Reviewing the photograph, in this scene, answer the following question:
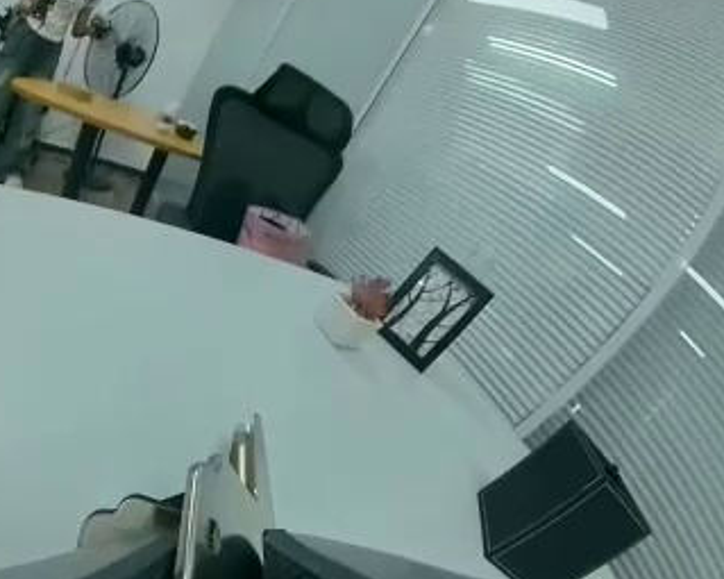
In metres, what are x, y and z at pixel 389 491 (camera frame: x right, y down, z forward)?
(0.028, 0.143, 0.232)

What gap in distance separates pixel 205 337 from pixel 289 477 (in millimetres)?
125

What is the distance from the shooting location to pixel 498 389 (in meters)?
0.854

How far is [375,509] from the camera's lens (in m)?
0.205

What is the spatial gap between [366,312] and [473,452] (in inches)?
8.42

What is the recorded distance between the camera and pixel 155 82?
2426 millimetres

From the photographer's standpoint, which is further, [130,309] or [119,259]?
[119,259]

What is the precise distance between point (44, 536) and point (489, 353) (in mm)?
934

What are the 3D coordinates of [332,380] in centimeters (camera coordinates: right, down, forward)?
(-2.5, 8.3, 31.5)

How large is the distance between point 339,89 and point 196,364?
60.53 inches

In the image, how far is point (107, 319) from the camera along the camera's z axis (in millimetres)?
182

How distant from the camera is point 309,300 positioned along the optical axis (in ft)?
1.519

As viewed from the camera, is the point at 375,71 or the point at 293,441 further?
the point at 375,71

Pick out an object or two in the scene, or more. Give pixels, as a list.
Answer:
- metal clip (225,546)

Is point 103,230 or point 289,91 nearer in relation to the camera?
point 103,230

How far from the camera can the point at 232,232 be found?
1.145 metres

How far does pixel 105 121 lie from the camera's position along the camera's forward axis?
2.977 feet

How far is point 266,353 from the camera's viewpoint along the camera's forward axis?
27.9 centimetres
